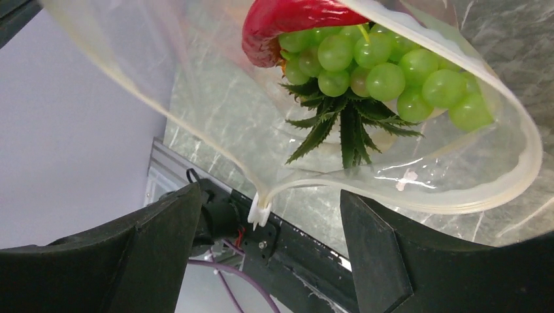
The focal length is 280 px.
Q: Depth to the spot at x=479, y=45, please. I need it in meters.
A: About 0.277 m from the camera.
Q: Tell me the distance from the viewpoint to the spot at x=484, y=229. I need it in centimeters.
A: It's about 27.6 cm away.
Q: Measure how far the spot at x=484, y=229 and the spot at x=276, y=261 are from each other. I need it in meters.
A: Around 0.275 m.
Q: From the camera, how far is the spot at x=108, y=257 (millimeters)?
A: The depth is 69 mm.
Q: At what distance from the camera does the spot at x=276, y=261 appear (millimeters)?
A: It's 434 mm away.
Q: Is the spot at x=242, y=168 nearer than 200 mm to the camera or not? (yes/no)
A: no
